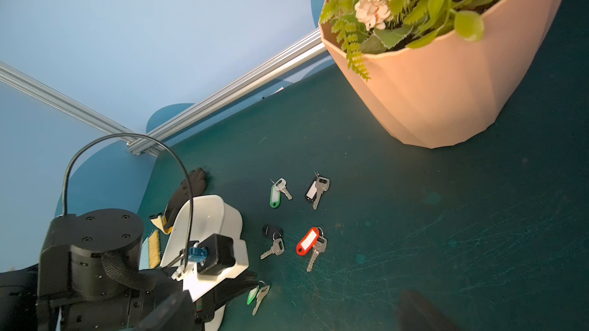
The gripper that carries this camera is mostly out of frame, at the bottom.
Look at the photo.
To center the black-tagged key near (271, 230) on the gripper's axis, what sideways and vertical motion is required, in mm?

Move 40 mm to the left and 165 mm down.

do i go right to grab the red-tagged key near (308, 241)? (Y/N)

Y

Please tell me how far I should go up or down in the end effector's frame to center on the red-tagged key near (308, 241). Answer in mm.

The gripper's vertical error to the red-tagged key near (308, 241), expressed in its own frame, is 147 mm down.

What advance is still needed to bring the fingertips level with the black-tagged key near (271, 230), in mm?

269 mm more.

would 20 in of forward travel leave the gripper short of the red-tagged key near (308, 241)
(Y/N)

N

